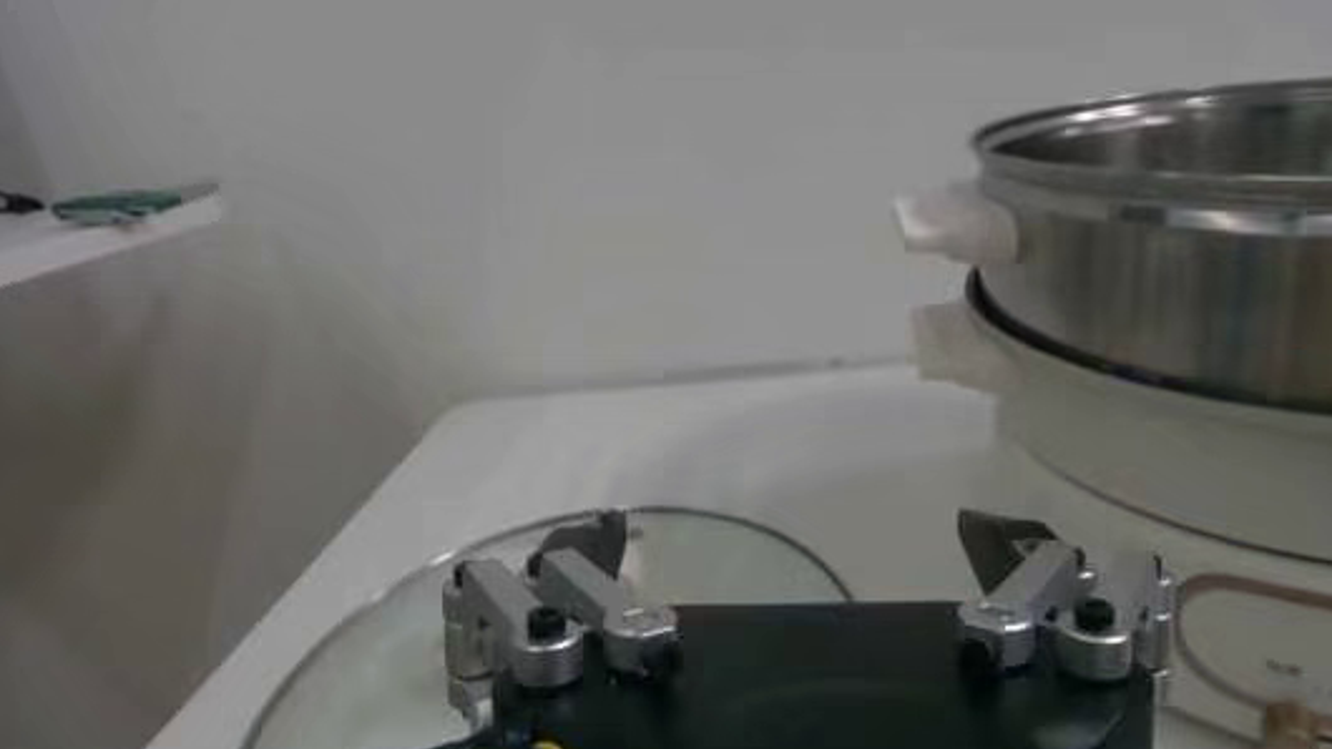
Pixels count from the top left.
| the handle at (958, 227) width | 1.8 inches |
